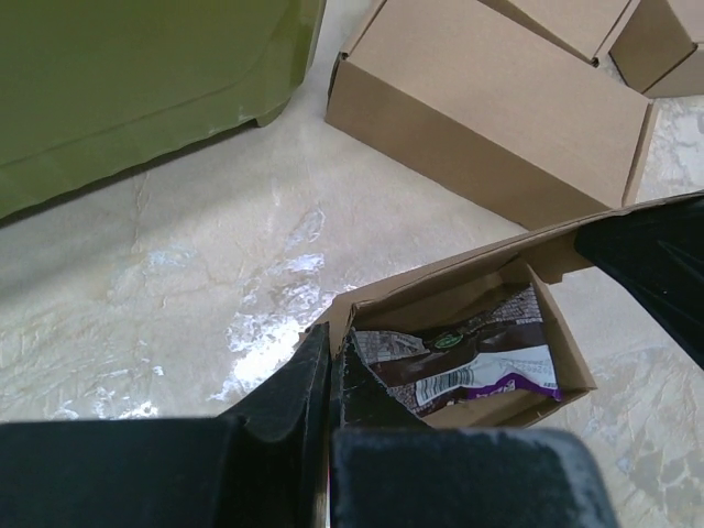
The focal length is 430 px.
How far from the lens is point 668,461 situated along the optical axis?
0.813 ft

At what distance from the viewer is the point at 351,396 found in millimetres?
87

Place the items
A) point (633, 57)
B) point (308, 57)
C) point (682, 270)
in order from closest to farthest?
point (682, 270)
point (308, 57)
point (633, 57)

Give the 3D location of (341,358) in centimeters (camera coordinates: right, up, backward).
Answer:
(-0.5, -2.4, -11.3)

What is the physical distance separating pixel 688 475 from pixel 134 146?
0.349 meters

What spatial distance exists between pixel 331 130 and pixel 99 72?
0.141 m

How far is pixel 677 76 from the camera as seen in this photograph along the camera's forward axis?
1.032 ft

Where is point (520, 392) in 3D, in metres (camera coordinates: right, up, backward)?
(0.082, -0.063, -0.217)

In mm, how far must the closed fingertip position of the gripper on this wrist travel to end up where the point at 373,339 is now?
58

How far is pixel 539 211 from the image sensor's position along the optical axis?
25.8 cm

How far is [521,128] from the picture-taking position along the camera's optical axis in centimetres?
23.7

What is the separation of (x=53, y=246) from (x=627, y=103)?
33.5 centimetres

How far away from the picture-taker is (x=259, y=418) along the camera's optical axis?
0.075 meters

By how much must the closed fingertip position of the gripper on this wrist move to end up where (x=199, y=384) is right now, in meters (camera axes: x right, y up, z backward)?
(-0.070, -0.033, -0.061)

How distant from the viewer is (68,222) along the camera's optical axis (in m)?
0.219

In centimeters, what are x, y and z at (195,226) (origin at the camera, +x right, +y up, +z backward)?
(-8.9, 2.3, -23.3)

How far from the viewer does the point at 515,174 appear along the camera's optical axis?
241mm

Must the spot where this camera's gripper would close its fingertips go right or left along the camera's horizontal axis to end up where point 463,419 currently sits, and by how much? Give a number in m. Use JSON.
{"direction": "right", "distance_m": 0.061}

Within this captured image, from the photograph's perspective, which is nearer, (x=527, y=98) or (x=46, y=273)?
(x=46, y=273)

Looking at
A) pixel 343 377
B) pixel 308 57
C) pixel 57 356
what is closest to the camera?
pixel 343 377

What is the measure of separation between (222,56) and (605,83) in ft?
0.743

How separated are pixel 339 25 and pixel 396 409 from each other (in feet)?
0.960

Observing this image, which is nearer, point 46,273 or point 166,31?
point 166,31

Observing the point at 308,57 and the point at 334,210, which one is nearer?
the point at 308,57

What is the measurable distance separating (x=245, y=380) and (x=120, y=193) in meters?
0.121

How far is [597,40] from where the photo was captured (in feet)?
0.894

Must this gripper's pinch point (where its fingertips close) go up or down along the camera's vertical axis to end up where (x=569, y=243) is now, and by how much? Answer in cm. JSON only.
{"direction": "up", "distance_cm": 3.5}
